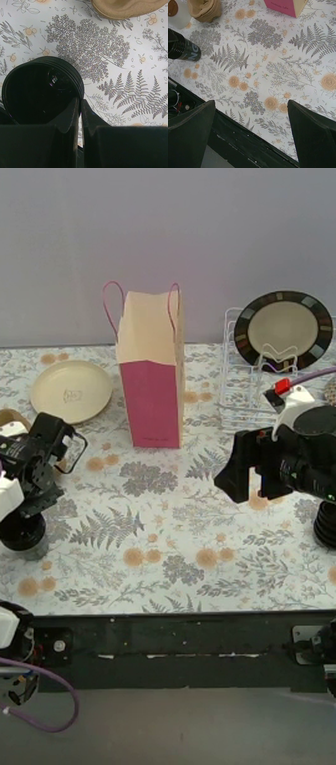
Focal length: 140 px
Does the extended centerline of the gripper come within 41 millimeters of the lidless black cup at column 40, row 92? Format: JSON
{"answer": false}
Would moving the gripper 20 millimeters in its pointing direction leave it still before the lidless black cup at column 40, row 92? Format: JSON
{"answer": true}
